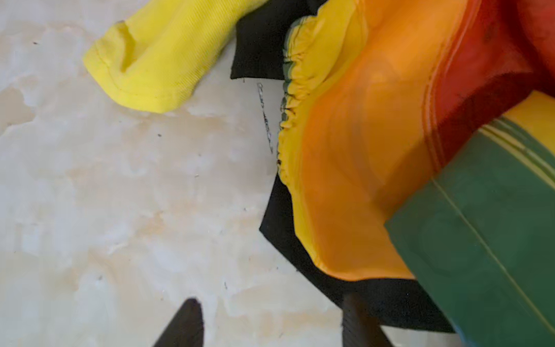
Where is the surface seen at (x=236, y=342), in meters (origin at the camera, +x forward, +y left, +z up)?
(0.196, 0.022, -0.082)

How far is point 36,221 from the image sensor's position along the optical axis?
0.209 meters

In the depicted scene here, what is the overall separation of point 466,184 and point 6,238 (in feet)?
0.794

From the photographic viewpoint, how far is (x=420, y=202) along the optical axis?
0.114 metres

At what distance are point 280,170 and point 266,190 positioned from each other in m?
0.018

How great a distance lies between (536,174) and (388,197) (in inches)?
1.83

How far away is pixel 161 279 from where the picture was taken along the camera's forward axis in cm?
20.2

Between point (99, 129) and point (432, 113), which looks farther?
point (99, 129)

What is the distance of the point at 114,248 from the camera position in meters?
0.205

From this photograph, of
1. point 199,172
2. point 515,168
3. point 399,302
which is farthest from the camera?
point 199,172

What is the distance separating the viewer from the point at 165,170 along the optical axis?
8.16 inches

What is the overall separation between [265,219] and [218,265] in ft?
0.114

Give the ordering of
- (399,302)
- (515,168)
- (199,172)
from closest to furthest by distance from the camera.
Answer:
(515,168) → (399,302) → (199,172)

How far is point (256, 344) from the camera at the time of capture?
19.5 centimetres

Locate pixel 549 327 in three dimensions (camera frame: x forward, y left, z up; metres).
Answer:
(0.096, -0.070, -0.036)

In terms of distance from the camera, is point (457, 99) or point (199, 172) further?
point (199, 172)

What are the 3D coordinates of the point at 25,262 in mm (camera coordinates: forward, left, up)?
(207, 146, -47)

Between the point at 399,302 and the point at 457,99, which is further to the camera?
the point at 399,302

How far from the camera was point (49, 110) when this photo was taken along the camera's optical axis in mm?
216

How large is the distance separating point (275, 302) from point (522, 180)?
0.135m

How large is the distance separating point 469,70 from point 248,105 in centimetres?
12.8

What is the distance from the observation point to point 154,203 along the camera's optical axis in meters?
0.206

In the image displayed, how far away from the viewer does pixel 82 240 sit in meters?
0.207
